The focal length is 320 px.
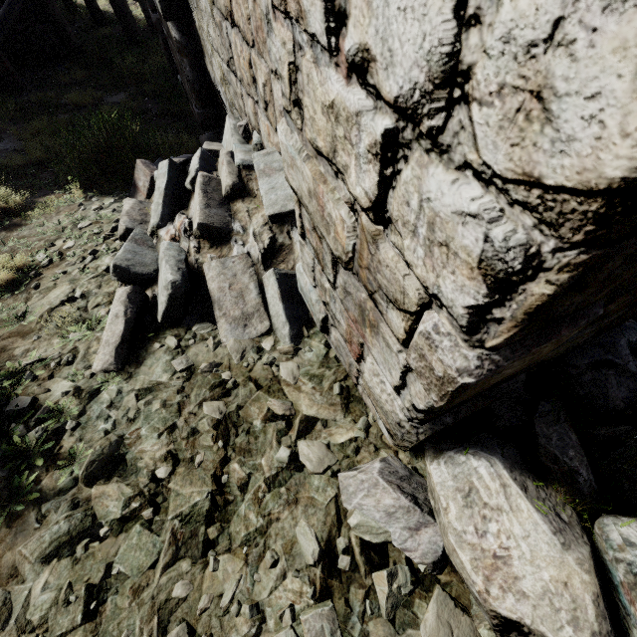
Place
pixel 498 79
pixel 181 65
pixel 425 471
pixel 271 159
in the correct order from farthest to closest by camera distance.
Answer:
pixel 181 65
pixel 271 159
pixel 425 471
pixel 498 79

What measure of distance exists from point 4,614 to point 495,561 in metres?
2.02

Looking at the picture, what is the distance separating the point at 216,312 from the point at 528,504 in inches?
82.6

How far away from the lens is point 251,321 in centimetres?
238

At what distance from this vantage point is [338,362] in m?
2.18

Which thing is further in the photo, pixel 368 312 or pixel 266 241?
pixel 266 241

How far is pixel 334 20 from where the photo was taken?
0.77 meters

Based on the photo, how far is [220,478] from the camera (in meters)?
1.70

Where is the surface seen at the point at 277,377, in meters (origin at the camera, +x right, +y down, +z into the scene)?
(-0.28, 0.39, 2.12)

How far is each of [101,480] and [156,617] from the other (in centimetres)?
73

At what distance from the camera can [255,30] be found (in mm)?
2221

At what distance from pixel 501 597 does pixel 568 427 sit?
72cm

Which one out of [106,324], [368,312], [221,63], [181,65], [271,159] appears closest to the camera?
[368,312]

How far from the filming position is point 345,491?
161 centimetres

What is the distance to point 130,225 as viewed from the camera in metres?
3.19

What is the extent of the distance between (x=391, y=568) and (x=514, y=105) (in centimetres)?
167

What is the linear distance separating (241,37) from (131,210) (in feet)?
6.47

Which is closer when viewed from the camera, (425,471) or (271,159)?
(425,471)

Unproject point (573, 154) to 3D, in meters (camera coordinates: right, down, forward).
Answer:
(0.33, -0.21, 0.41)

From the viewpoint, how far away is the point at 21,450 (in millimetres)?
1813

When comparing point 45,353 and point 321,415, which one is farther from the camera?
point 45,353

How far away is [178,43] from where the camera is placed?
4105 mm

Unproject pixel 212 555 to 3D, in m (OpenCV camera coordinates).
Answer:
(-0.49, 1.09, 1.46)
